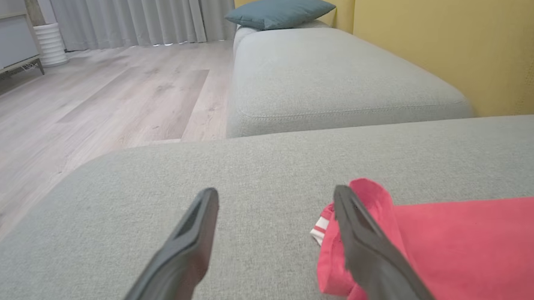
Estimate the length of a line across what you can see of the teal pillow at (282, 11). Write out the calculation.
Actual size ≈ 56.1 cm
Opposite edges: (232, 22), (328, 2)
Size in pixels = √((328 - 232)² + (22 - 2)²) = 98 px
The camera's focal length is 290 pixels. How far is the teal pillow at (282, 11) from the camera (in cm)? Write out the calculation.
Depth = focal length × actual size / size in pixels = 290 × 56.1 / 98 = 166.0 cm
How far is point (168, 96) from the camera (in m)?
1.775
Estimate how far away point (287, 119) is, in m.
0.610
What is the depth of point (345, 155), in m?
0.368
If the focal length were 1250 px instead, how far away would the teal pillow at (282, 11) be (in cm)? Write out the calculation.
Depth = focal length × actual size / size in pixels = 1250 × 56.1 / 98 = 715.6 cm
